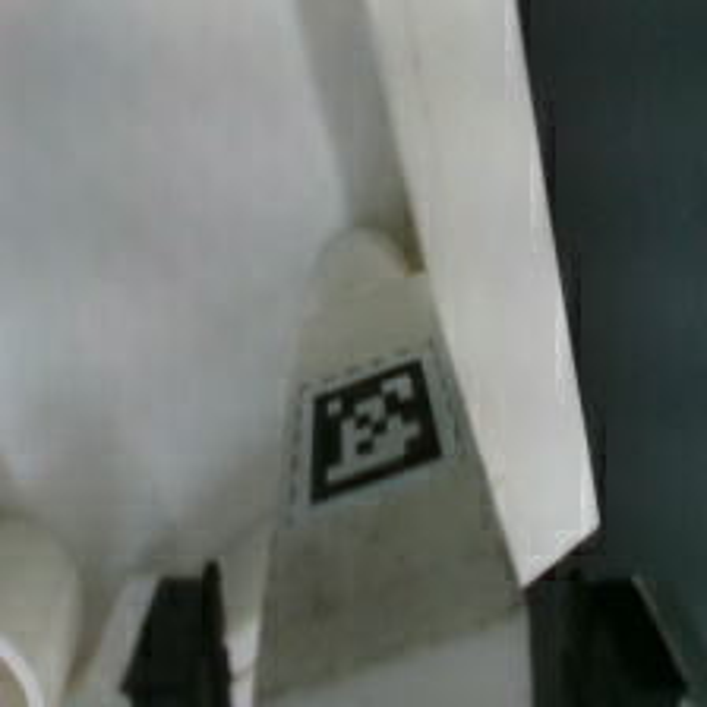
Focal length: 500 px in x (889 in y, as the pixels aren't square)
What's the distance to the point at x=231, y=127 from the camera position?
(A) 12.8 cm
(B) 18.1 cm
A
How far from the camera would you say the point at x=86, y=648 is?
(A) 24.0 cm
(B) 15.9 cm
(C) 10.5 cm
B
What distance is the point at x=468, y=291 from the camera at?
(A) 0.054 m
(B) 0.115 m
B
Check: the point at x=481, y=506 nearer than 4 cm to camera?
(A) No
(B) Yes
A
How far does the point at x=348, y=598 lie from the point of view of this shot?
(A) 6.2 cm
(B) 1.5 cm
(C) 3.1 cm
A
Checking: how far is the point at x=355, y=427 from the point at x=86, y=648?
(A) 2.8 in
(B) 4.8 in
B
